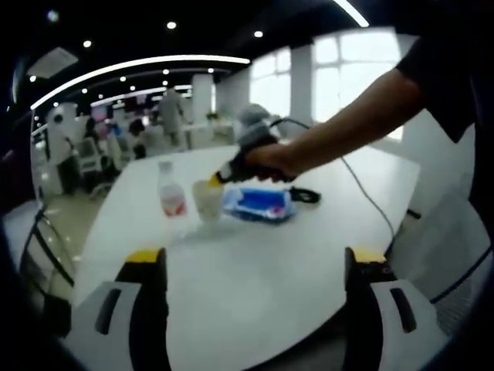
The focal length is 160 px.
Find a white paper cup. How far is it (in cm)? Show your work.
Position in the image: (208, 197)
Edge pixels: (194, 200), (221, 200)
Size in the image = 221 - 194 = 27 px
Physical size ~ 6.0 cm
Distance = focal length * physical size / size in the image = 160 * 6.0 / 27 = 35.6 cm
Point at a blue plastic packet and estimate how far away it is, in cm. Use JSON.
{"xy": [248, 204], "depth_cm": 43.7}
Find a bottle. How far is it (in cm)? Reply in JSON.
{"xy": [170, 192], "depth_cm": 28.4}
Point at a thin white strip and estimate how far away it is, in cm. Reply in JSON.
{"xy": [167, 58], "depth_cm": 289.4}
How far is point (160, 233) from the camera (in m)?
0.333
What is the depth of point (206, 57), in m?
3.376
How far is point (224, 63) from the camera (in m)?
4.629
